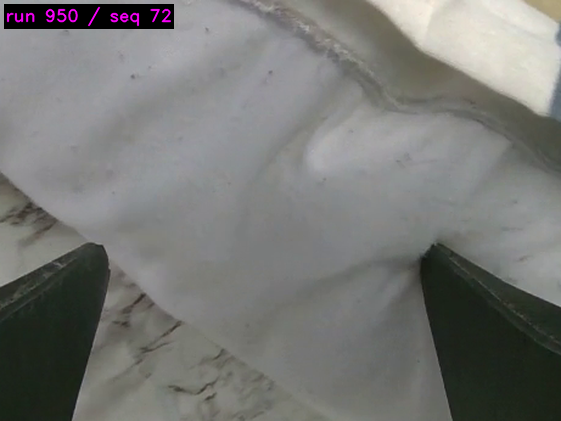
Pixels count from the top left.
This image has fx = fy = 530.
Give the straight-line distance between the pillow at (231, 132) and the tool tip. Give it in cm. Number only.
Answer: 3.8
